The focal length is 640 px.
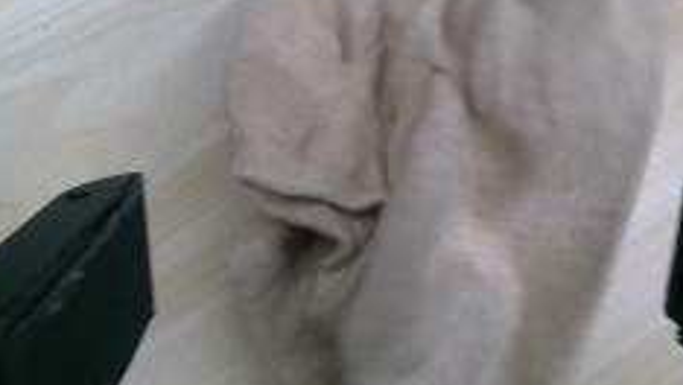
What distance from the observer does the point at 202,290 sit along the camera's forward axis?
17.7 cm

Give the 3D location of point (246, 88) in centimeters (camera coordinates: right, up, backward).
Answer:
(-2.4, 2.6, -15.9)

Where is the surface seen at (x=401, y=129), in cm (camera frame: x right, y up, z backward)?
(1.5, 1.6, -15.9)

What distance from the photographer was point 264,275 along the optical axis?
17.2 cm

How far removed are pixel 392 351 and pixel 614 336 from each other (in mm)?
80

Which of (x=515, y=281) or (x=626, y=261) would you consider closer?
(x=515, y=281)

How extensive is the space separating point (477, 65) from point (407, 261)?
0.170 feet

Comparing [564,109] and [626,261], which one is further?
[626,261]

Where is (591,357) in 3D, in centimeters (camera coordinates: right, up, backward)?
(7.5, -5.0, -19.0)

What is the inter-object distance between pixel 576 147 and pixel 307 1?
78 millimetres

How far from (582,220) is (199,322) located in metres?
0.11

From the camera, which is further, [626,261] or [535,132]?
[626,261]

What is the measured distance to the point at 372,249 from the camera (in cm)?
15.6

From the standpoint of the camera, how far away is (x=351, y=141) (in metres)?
0.16

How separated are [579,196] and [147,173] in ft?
0.38

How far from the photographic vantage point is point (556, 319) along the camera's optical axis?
165 mm

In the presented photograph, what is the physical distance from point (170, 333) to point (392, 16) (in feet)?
0.35

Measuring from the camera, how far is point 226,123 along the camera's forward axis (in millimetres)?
176

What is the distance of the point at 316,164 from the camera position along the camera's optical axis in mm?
159

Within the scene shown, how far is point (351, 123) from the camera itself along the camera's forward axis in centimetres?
16.4

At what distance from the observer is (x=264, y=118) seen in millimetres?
158
